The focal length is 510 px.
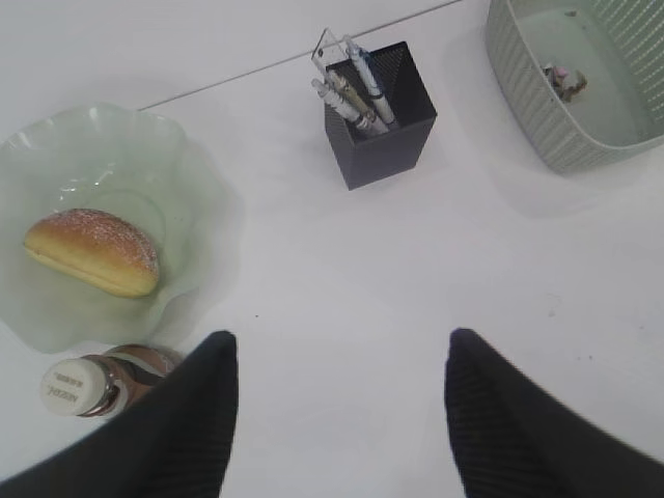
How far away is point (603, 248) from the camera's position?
488 millimetres

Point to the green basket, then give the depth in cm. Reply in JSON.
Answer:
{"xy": [550, 145], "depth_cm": 46.8}

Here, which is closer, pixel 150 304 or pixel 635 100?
pixel 150 304

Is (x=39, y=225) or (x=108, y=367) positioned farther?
(x=39, y=225)

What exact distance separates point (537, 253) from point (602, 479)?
45.1 cm

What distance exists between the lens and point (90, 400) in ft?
0.97

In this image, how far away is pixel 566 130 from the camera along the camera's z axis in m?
0.43

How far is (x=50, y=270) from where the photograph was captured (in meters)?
0.46

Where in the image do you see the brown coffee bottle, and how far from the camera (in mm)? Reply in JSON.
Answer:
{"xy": [88, 383], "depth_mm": 295}

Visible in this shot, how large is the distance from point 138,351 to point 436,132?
0.34m

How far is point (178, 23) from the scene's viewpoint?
21.48 inches

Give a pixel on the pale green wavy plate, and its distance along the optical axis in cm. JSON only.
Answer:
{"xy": [198, 176], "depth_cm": 46.2}

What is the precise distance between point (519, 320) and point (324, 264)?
0.611 feet

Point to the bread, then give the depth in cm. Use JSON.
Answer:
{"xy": [94, 252], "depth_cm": 41.8}

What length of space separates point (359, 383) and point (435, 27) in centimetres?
37.4

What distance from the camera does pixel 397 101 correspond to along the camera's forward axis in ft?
1.58

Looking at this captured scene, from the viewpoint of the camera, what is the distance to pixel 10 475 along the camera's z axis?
17.06 inches

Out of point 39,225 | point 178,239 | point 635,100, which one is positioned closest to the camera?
point 39,225

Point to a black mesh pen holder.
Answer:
[383,115]

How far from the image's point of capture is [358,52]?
0.40m

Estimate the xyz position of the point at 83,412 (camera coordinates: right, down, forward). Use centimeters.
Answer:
(-14.4, 10.4, 29.8)

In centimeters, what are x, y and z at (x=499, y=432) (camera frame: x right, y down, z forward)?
(2.9, 3.4, 8.8)
